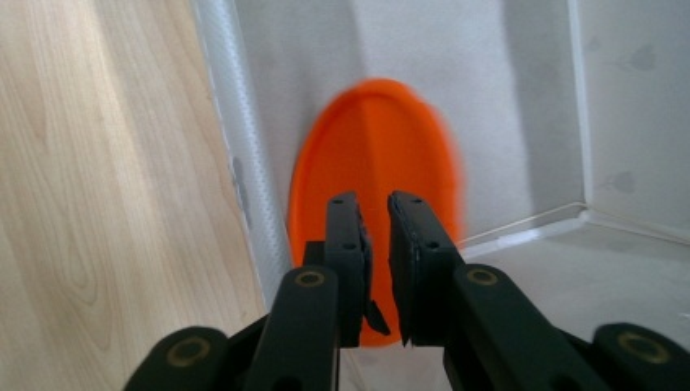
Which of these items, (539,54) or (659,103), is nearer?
(659,103)

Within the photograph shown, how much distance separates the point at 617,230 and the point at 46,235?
43.7 centimetres

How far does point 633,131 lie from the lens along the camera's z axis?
0.875 feet

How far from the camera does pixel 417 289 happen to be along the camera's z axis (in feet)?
0.261

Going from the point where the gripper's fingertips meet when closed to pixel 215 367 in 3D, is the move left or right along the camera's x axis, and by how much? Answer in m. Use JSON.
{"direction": "left", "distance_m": 0.029}

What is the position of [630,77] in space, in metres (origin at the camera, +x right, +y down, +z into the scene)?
(0.213, -0.088, 0.261)

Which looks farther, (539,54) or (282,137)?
(539,54)

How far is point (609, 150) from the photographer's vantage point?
0.944ft

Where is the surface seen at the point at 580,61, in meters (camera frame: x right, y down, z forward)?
(0.195, -0.111, 0.291)

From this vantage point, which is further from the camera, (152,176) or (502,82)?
(502,82)

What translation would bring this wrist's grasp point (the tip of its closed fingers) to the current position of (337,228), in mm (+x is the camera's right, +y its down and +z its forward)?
(-11, 2, -21)

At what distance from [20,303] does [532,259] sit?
1.252 ft

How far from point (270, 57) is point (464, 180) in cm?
17.9

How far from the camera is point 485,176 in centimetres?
29.4

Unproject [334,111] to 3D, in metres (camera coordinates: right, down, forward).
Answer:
(-0.007, -0.061, 0.258)

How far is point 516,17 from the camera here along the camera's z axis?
27.9 centimetres

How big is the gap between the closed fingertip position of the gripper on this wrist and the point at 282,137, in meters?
0.168

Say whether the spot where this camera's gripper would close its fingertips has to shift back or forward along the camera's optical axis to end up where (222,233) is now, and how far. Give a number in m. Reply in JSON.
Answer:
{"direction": "forward", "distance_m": 0.155}

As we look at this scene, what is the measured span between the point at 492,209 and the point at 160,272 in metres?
0.270

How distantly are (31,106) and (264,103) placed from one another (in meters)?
0.152

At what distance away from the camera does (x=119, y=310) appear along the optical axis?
0.263 m

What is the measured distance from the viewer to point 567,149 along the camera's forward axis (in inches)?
11.88

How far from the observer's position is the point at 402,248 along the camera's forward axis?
3.43 inches

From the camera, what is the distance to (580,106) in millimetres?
297

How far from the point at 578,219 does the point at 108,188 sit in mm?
382
